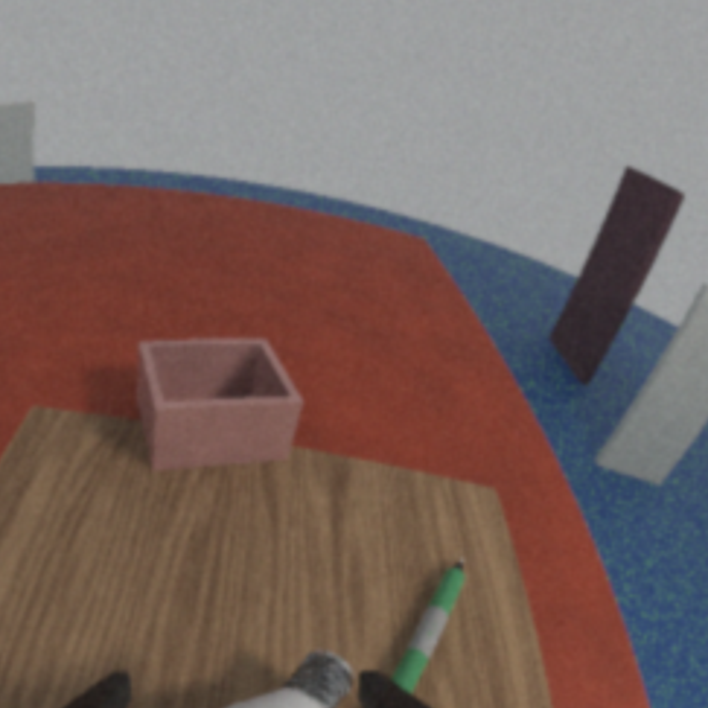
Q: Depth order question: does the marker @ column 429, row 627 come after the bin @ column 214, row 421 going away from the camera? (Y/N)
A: N.
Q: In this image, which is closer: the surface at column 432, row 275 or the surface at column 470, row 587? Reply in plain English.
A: For the surface at column 432, row 275 versus the surface at column 470, row 587, closer to the camera is the surface at column 470, row 587.
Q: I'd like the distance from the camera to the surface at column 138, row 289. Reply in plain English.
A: In camera coordinates, the surface at column 138, row 289 has a depth of 21.3 in.
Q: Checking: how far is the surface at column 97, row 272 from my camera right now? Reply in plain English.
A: The range from the camera to the surface at column 97, row 272 is 22.1 in.
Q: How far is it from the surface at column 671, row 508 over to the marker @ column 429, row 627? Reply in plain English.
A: The vector from the surface at column 671, row 508 to the marker @ column 429, row 627 has a length of 84.8 in.
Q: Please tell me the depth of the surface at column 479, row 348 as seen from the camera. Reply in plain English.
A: The z-distance from the camera to the surface at column 479, row 348 is 25.3 in.
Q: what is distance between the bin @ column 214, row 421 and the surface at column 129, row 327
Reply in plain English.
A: Measured point to point, the bin @ column 214, row 421 and the surface at column 129, row 327 are 8.0 in apart.
